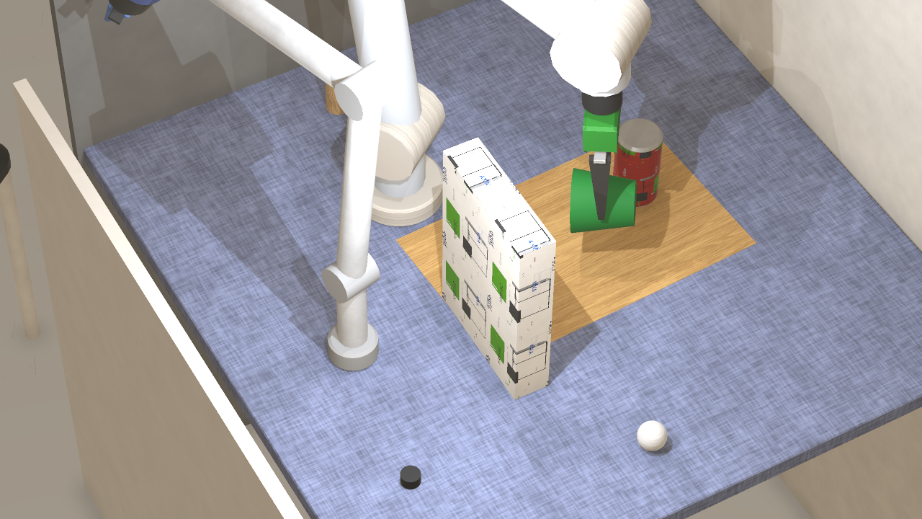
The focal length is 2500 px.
Estimate the real-world distance between the cap @ column 410, row 477 and the cup @ column 614, row 207.
A. 102 centimetres B. 47 centimetres

B

how far away is the can @ column 639, row 157 from the camera in this shot
A. 175 centimetres B. 349 centimetres

B

camera to the cap @ column 410, row 477 distance pls
A. 324 centimetres B. 718 centimetres C. 482 centimetres

A

